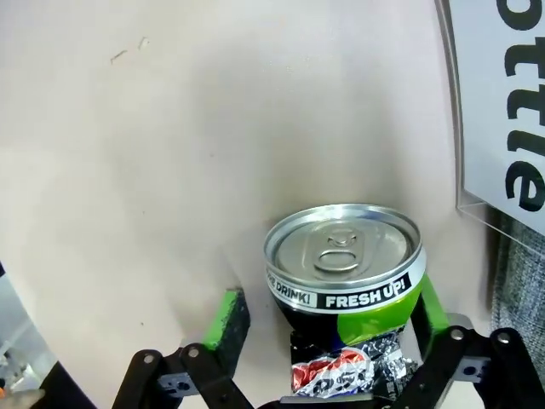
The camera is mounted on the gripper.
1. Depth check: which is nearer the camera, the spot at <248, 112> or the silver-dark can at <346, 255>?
It looks like the silver-dark can at <346, 255> is nearer.
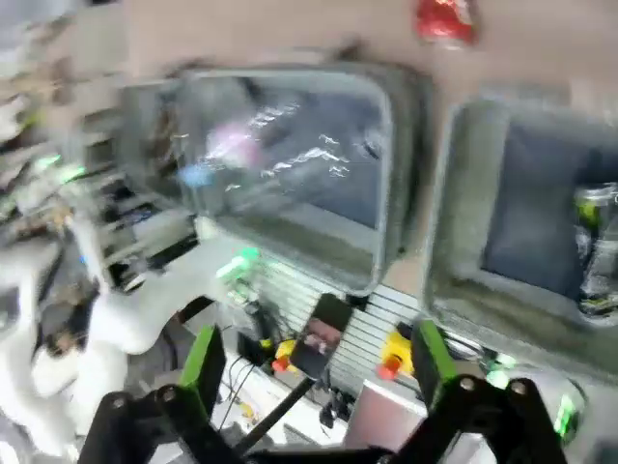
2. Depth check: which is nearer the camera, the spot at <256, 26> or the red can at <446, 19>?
It looks like the red can at <446, 19> is nearer.
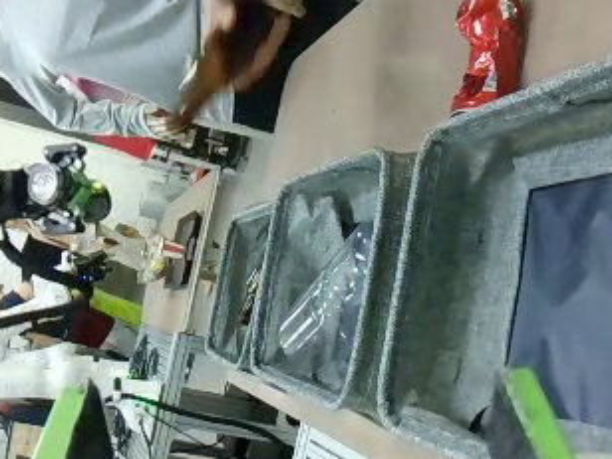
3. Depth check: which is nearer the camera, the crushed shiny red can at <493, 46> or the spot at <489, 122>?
It looks like the spot at <489, 122> is nearer.
